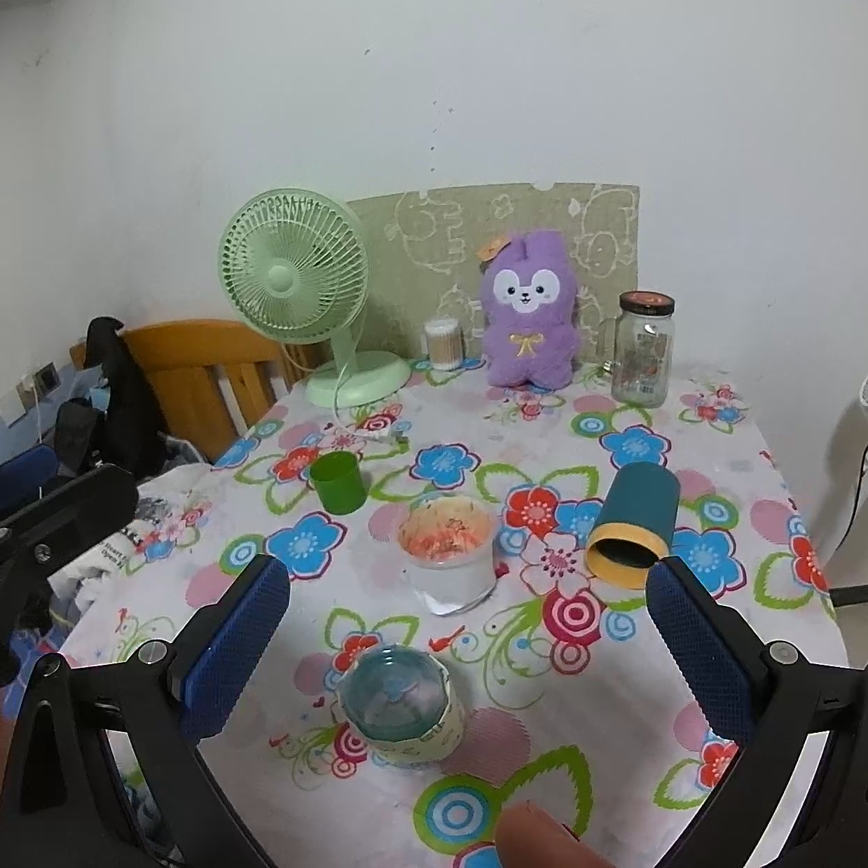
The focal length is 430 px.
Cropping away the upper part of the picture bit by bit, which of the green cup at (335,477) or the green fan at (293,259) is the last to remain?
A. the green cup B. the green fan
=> A
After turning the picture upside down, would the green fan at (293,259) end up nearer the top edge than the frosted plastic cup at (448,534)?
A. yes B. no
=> B
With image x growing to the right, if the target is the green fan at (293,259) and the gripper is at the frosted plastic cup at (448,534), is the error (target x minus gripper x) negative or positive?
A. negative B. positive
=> A
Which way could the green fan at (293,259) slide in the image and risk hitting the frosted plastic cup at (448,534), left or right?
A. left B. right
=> B
